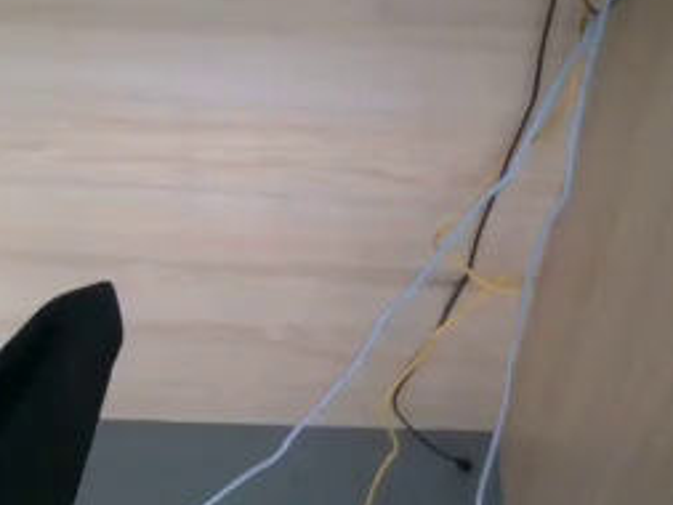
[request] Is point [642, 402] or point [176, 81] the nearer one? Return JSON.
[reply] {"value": "point [642, 402]"}
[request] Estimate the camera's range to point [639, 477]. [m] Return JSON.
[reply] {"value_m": 0.661}
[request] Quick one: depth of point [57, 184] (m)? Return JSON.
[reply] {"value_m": 1.012}
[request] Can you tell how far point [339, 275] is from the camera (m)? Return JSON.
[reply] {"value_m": 1.070}
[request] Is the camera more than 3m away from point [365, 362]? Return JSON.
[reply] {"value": false}
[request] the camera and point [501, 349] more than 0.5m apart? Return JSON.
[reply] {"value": true}
